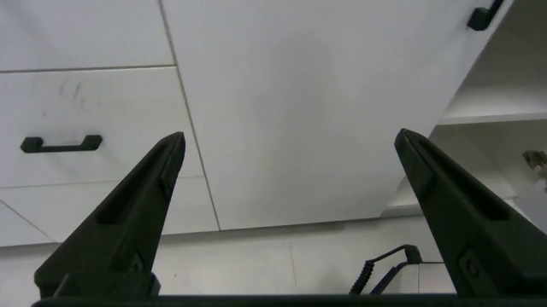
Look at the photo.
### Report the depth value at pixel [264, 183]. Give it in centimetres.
Seen from the camera, pixel [264, 183] lies at a depth of 51.8 cm.

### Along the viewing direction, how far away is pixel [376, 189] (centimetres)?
From where the picture was taken, pixel [376, 189] is about 57.3 cm away.

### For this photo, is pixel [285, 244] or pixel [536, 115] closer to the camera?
Checking pixel [285, 244] against pixel [536, 115], the one with less depth is pixel [536, 115].

